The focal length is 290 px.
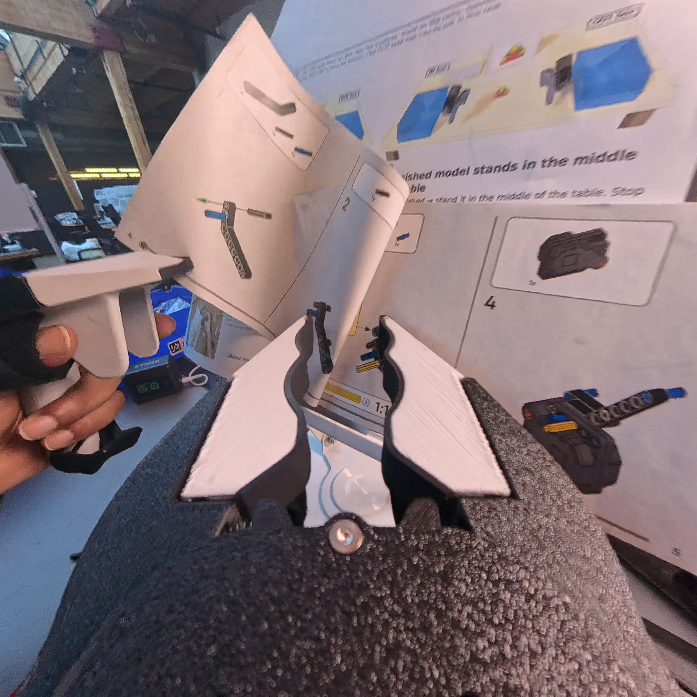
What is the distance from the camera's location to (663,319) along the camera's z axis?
10.7 centimetres

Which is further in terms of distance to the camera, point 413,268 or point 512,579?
point 413,268

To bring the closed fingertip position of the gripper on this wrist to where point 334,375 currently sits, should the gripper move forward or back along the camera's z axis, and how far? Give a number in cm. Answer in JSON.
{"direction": "forward", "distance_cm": 2.4}

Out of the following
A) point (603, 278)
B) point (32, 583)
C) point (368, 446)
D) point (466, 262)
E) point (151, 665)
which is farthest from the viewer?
point (32, 583)

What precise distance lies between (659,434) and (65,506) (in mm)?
515

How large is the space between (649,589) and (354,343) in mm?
308

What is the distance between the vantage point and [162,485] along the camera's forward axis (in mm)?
64

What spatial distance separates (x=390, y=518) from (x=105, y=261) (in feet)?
0.990

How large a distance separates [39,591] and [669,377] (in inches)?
18.46

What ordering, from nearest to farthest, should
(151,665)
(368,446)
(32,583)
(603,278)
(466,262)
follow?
(151,665)
(603,278)
(466,262)
(368,446)
(32,583)

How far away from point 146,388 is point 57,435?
1.140 ft

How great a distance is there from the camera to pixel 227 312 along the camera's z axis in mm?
172

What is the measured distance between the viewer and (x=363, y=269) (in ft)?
0.545

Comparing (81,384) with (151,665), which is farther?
(81,384)

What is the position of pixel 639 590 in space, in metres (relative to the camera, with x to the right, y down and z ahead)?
(0.229, 0.190, 0.230)

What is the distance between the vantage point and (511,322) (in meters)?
0.130

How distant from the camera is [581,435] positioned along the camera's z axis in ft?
0.386

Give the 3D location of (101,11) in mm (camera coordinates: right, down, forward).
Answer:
(-3107, -4244, 3678)

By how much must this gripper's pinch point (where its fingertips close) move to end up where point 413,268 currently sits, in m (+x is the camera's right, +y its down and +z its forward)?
(0.034, -0.027, -0.001)

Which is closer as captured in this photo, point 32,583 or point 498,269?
point 498,269

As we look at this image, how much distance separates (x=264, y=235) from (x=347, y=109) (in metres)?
0.105

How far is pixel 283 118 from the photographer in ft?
0.533

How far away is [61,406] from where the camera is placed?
175 mm

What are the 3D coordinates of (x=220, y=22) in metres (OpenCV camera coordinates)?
(-1.832, -4.665, 4.187)

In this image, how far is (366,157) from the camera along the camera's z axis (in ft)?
0.535

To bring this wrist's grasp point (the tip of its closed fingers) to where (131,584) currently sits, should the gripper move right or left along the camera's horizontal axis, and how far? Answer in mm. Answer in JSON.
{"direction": "left", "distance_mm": 36}

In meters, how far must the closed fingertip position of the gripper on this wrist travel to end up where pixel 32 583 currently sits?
0.386
